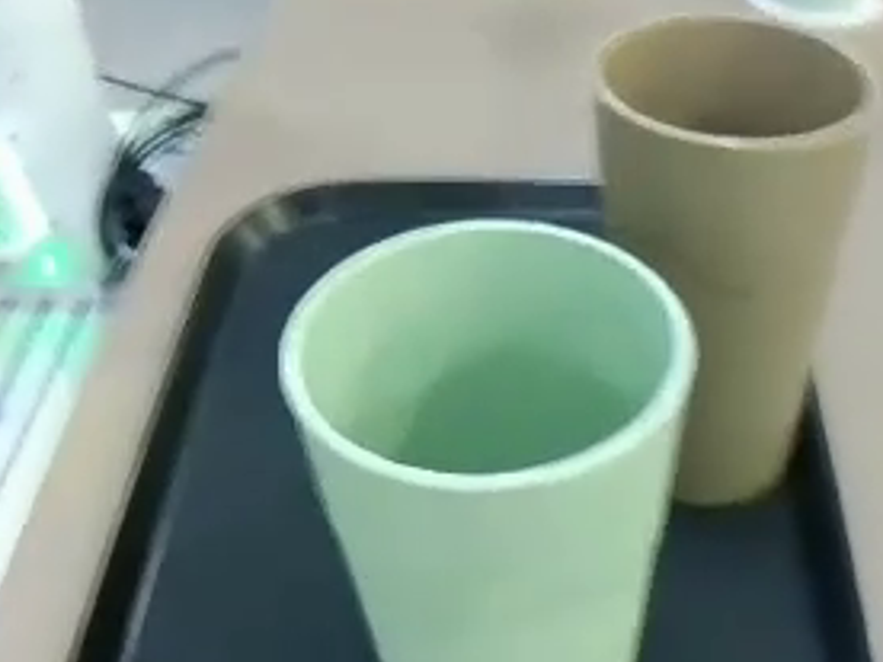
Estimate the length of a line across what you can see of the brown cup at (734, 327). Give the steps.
Real span ≈ 17.1 cm
Endpoints: (734, 14), (734, 500)
Span in the image = 500 - 14 = 486 px
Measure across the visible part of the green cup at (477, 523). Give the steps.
Real span ≈ 7.6 cm
Endpoints: (349, 568), (676, 456)
Span in the image = √((676 - 349)² + (568 - 456)²) = 346 px
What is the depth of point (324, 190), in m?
0.55
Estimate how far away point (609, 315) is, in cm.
27.4
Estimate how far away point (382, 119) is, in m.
0.63
